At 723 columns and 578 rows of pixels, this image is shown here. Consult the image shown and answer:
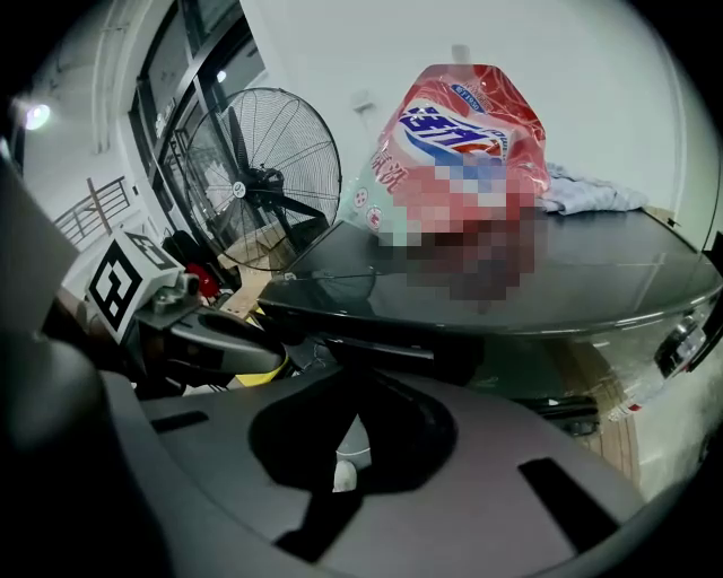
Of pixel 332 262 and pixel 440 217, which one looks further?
pixel 332 262

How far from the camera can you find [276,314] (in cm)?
17.1

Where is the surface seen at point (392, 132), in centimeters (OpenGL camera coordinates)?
(3.3, 16.3, -14.7)

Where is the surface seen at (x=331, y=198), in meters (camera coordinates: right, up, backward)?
(-0.115, 0.319, -0.597)

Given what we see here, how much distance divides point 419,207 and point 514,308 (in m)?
0.115

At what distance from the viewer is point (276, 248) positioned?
110.5 centimetres

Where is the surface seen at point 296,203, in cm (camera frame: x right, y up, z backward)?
(-25.6, 30.9, -60.5)

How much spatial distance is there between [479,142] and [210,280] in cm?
316.1

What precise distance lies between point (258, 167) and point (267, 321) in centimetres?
70.7

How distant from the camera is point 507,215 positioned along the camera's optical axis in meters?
0.142

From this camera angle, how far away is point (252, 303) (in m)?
1.024

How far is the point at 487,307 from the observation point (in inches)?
3.30

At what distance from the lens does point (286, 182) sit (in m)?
0.599

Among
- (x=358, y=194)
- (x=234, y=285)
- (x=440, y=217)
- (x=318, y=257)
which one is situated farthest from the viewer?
(x=234, y=285)

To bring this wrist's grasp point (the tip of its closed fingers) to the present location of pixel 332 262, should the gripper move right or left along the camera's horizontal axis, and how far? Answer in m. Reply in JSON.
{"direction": "left", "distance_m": 0.026}

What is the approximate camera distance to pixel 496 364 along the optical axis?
81 mm

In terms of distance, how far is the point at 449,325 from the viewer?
0.281 feet

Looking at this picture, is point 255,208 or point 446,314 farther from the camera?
point 255,208

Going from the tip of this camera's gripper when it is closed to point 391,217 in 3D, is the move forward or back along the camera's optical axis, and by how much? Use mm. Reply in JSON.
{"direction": "forward", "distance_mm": 54}

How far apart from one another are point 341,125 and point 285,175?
1.116ft

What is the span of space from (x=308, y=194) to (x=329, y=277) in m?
0.597

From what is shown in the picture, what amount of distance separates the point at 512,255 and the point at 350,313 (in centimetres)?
13.5

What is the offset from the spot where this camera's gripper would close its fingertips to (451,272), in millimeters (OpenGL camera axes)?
(73, 60, -10)

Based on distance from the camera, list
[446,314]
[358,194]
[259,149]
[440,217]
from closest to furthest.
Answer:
[446,314] < [440,217] < [358,194] < [259,149]

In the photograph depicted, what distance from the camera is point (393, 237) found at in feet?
0.548

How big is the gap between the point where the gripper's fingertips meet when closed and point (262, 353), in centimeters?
8.0

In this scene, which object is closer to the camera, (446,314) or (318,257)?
(446,314)
